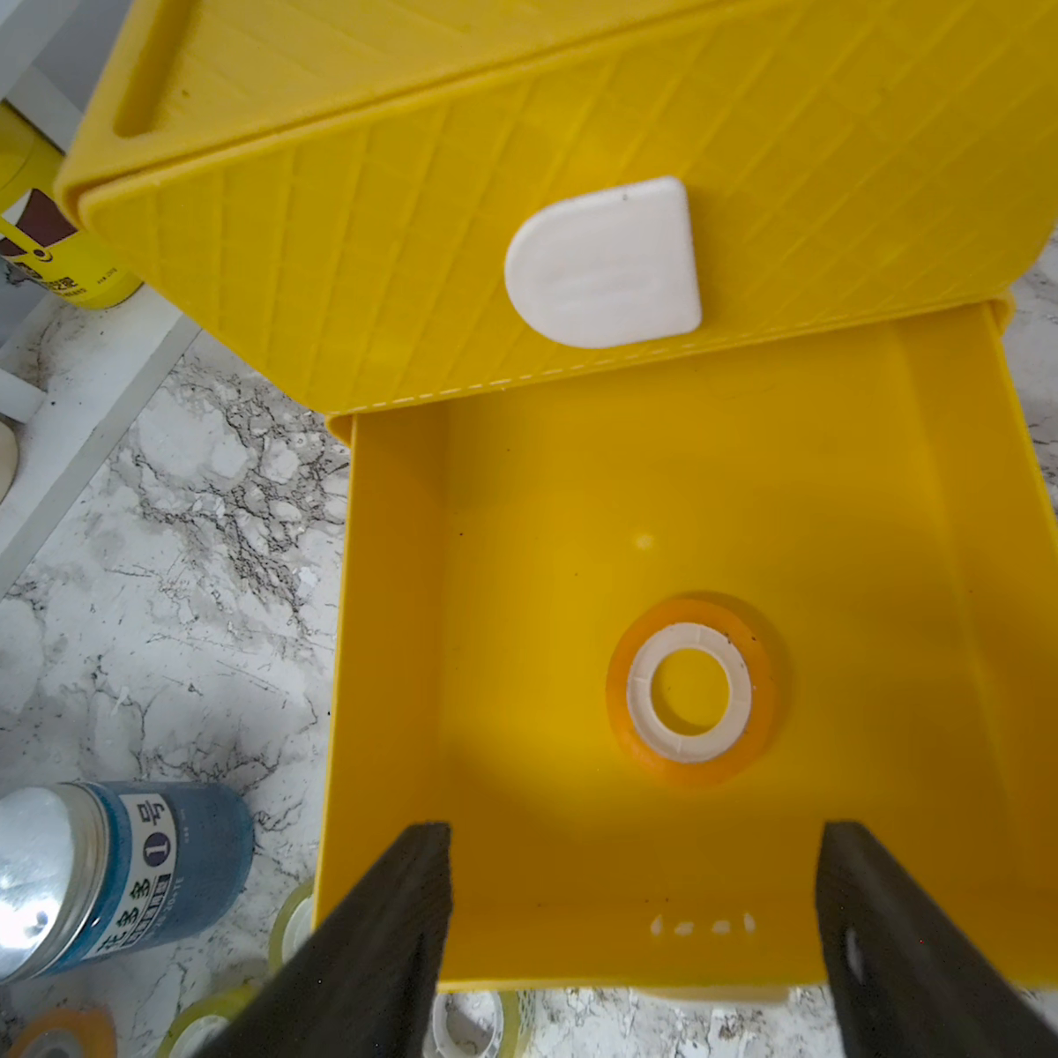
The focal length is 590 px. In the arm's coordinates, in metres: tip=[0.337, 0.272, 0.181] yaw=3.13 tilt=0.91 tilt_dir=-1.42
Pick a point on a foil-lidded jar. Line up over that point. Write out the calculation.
Foil-lidded jar: pixel (85, 872)
Going straight down, the gripper lands at: (701, 834)
Gap right in the image ~ -0.219 m
Gap up in the image ~ -0.013 m
Image right, in the arm's axes = (cos(yaw), sin(yaw)) = (cos(3.13), sin(3.13)) = (-1.000, 0.012)
Image up, in the arm's axes = (-sin(yaw), cos(yaw)) = (-0.012, -1.000)
Move = gap right * image right + gap up * image up = -0.219 * (-1.000, 0.012) + (-0.013) * (-0.012, -1.000) = (0.219, 0.010) m
New position = tip + move = (0.337, 0.272) + (0.219, 0.010) = (0.556, 0.282) m
Length of the move = sqrt(0.219**2 + 0.010**2) = 0.219 m
Lined up before moving (within 0.02 m)? 0.219 >= 0.02, so no
